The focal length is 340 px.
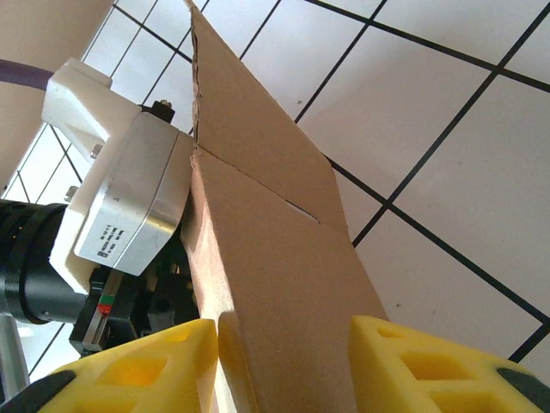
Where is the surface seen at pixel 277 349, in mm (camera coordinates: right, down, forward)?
(1, 35, 86)

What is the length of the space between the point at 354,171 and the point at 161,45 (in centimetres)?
29.9

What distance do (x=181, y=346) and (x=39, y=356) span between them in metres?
0.429

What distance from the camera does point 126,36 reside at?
446 millimetres

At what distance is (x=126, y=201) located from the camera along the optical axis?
0.351 feet

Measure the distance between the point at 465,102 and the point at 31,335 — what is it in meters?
0.508

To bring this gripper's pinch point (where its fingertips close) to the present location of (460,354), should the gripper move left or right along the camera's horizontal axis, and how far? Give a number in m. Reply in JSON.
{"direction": "right", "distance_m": 0.035}

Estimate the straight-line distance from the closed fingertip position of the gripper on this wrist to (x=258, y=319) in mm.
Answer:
10

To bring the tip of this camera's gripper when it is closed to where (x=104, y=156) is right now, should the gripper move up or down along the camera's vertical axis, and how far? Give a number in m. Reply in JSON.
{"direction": "up", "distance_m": 0.052}

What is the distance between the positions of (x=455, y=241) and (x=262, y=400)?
0.155 metres

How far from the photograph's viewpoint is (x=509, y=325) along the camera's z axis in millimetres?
169

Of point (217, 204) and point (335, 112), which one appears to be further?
point (335, 112)

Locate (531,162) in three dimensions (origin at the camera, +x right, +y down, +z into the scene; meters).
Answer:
(0.136, -0.025, 0.178)

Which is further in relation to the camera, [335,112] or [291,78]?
[291,78]

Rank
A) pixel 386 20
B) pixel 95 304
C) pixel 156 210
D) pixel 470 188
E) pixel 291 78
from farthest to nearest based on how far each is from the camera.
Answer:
pixel 291 78, pixel 386 20, pixel 470 188, pixel 95 304, pixel 156 210

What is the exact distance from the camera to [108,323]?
0.142 metres

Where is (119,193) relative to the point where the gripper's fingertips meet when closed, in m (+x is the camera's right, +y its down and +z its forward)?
(-0.051, -0.040, 0.013)

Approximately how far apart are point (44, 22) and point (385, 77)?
0.558m

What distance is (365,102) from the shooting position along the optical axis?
0.238m

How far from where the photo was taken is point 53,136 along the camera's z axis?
19.54 inches

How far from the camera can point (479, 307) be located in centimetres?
17.7

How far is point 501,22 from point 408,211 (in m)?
0.125

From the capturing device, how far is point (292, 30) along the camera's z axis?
290 millimetres

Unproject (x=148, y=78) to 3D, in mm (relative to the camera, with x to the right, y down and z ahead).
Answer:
(-148, -154, 396)

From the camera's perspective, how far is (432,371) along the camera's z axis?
0.070 m

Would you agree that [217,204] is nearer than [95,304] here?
Yes

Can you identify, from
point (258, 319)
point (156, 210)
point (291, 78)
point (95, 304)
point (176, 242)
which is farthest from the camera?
point (291, 78)
